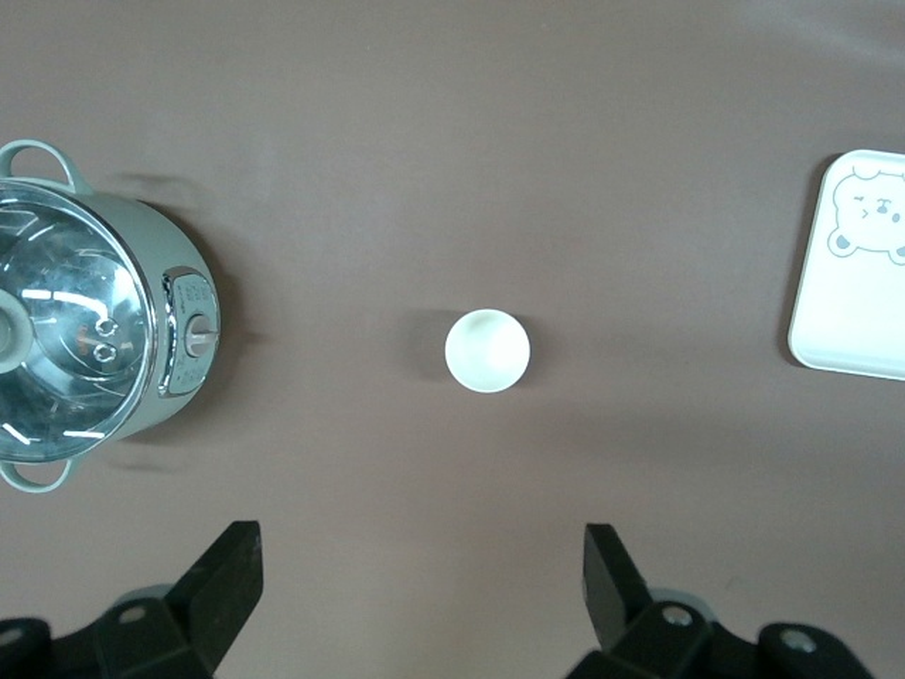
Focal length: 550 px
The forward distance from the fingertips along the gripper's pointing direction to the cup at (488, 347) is 373 mm.
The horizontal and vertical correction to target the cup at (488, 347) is 40 mm right and 28 mm up.
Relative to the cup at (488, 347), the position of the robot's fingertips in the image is lower.
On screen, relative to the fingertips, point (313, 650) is lower.
